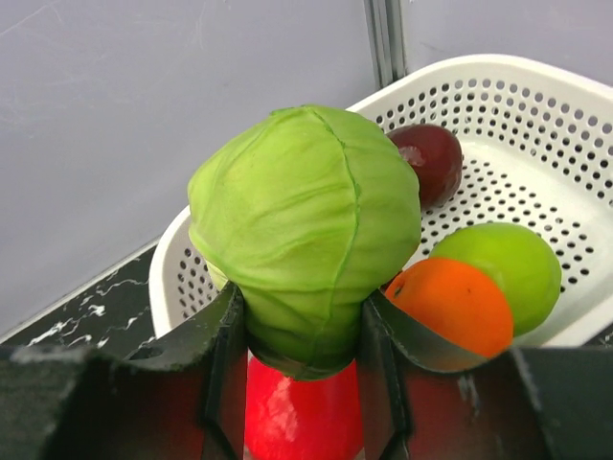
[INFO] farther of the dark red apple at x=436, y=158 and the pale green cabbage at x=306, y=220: The dark red apple.
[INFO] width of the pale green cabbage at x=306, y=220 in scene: 7 centimetres.
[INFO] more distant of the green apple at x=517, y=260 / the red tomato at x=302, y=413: The green apple.
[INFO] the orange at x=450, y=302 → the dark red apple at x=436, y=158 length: 15 centimetres.
